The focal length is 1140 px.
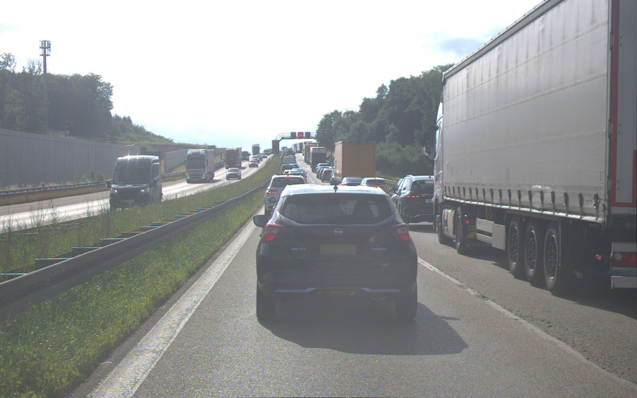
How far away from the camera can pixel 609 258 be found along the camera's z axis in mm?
14551

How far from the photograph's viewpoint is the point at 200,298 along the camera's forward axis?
14689 millimetres

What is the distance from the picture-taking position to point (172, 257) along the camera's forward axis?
1741 centimetres

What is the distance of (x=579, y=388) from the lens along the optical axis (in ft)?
27.2

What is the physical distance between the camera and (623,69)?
1178 centimetres

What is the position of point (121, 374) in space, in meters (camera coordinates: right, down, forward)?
(-1.53, 1.41, 8.94)

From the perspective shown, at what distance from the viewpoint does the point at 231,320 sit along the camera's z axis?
1226 cm

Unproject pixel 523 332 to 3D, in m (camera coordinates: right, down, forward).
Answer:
(2.10, 1.38, 11.55)

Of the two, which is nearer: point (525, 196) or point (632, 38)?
point (632, 38)

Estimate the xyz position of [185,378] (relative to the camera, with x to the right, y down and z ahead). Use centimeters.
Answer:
(-102, 141, 880)

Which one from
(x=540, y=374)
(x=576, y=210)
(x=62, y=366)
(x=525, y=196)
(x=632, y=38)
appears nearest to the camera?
(x=62, y=366)

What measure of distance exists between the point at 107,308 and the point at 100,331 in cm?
113

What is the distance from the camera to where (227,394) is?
808 cm

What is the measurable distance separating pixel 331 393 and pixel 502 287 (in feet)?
28.5

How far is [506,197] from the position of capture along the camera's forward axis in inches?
749

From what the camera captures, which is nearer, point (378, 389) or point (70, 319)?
point (378, 389)

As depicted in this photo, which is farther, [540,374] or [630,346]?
[630,346]

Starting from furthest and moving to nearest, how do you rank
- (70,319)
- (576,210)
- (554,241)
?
1. (554,241)
2. (576,210)
3. (70,319)

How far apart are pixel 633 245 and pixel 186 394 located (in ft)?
24.1

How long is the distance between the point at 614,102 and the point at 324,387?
5.55 m

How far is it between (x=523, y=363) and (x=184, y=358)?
9.41ft

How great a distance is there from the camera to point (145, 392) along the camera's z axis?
821 cm

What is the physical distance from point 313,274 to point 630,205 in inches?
142
